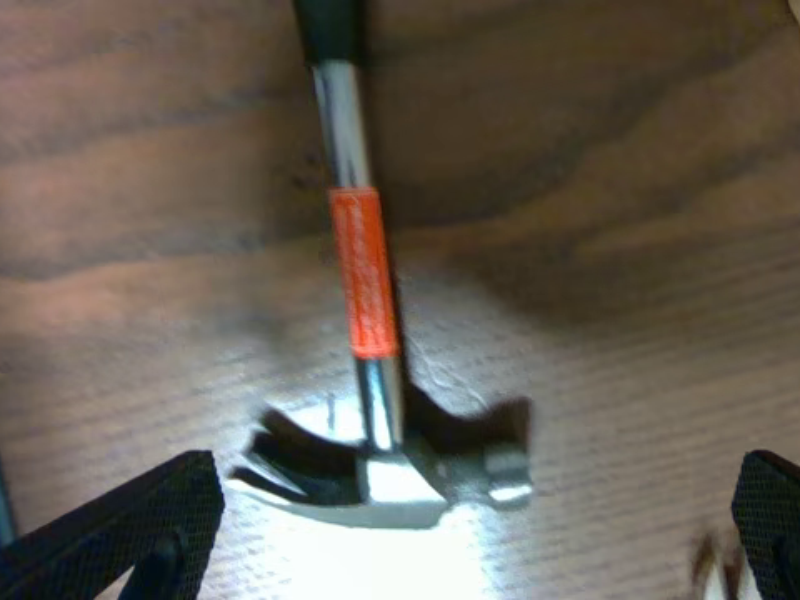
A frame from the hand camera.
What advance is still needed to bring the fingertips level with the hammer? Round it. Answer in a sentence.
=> Moving straight along its axis, the tool tip reaches the level of the hammer after 2 cm.
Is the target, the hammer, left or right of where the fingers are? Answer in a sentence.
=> Measured against the claw, the hammer lies left.
